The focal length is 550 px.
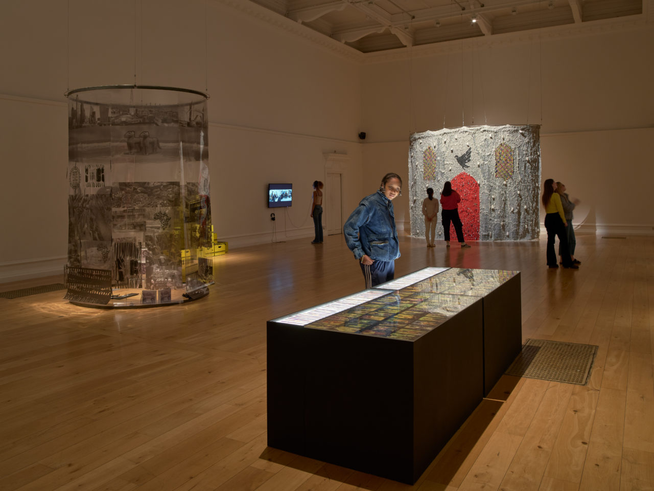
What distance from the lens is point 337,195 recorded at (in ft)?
66.6

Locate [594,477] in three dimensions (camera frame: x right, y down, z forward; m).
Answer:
(1.45, 1.25, 2.97)

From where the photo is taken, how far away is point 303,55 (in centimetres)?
1778

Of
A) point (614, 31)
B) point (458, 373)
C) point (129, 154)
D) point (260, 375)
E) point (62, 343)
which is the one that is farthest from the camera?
point (614, 31)

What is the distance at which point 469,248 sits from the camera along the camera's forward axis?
45.7 feet

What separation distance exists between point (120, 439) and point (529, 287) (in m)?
6.75

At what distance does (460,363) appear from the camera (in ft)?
11.8

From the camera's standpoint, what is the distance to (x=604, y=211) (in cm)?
1759

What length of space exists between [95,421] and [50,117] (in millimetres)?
8302

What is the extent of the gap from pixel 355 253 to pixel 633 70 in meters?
15.8

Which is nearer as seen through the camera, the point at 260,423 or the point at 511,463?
the point at 511,463

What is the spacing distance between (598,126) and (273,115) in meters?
10.3

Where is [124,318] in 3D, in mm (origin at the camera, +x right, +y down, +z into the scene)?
(-2597, 940, 7043)

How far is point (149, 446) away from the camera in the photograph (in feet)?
11.4

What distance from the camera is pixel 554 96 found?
18031 mm

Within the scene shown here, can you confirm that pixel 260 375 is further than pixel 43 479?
Yes

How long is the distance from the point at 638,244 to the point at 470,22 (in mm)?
9456

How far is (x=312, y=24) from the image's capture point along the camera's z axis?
60.1ft

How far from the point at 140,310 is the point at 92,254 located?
1.12 metres

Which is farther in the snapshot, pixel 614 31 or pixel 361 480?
pixel 614 31

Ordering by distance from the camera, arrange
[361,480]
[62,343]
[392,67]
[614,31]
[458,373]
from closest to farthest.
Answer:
1. [361,480]
2. [458,373]
3. [62,343]
4. [614,31]
5. [392,67]

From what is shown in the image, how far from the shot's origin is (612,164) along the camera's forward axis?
56.9 feet

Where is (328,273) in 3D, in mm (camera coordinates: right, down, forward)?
(24, 530, 10453)
